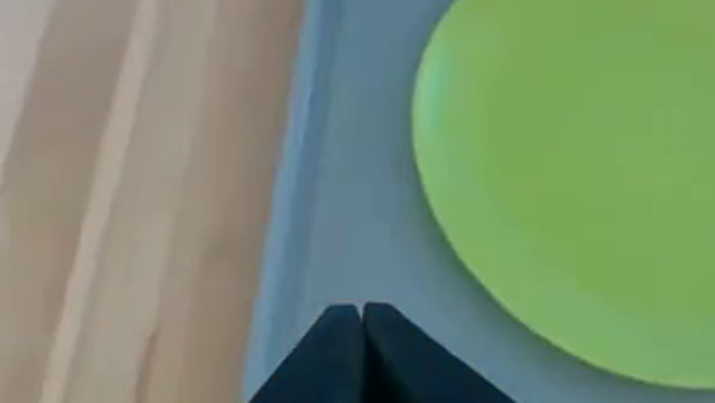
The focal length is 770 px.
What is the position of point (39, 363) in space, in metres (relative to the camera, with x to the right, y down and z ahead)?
(-0.149, 0.076, 0.348)

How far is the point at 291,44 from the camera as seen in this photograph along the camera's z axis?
16.75 inches

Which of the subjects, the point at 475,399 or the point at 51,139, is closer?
the point at 475,399

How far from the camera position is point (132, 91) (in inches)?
15.91

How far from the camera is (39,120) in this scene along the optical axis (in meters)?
0.392

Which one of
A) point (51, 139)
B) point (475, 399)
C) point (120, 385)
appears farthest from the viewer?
point (51, 139)

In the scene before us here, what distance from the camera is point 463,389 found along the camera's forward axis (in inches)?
3.08

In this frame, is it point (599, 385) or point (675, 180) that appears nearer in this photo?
point (599, 385)

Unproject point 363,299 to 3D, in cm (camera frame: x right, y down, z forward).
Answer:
(0.2, 4.7, 37.6)

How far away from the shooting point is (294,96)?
39.8 cm

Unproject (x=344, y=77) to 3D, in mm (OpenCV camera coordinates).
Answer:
(-8, -67, 419)

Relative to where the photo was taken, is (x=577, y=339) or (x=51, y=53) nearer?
(x=577, y=339)

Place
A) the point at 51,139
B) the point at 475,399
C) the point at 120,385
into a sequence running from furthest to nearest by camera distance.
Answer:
the point at 51,139, the point at 120,385, the point at 475,399

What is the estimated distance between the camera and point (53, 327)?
0.355 m

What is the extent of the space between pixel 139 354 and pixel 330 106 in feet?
0.528

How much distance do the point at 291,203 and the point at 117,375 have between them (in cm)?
11.6

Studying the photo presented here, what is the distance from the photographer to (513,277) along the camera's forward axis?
374 mm

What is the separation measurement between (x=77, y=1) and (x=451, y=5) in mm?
207

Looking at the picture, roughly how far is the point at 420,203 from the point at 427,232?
15 mm

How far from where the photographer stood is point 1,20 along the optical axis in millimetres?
410

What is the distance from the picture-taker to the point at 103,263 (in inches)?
14.52

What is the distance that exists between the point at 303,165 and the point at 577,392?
16.9 cm
